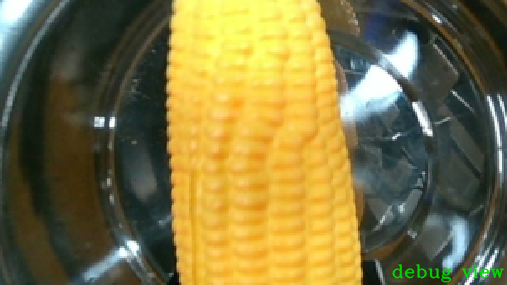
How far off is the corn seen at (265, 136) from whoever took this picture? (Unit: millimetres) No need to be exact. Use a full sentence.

Looking through the camera, the corn seen at (265, 136) is about 125 mm away.

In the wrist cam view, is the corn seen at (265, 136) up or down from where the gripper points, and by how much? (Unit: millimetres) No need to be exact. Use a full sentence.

In the gripper frame, the vertical correction needed to align with the corn seen at (265, 136) is 55 mm up.

